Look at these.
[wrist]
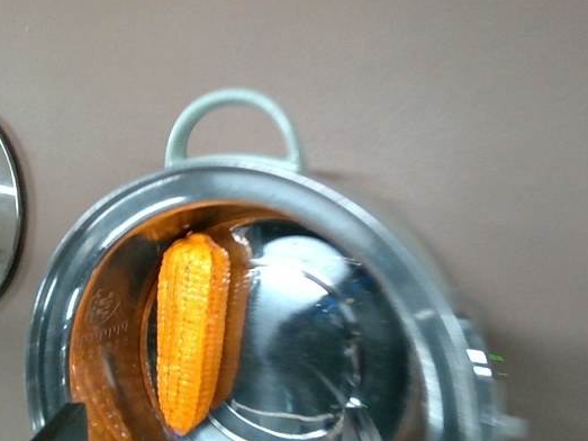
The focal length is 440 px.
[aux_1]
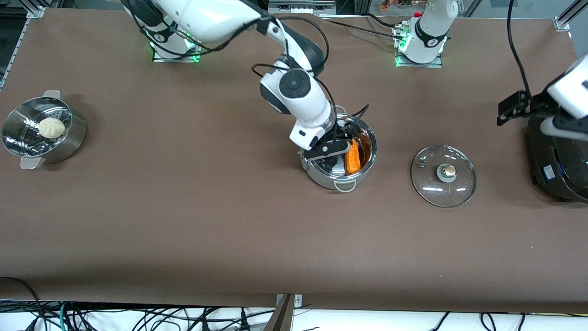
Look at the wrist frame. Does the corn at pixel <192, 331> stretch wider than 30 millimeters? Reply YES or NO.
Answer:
YES.
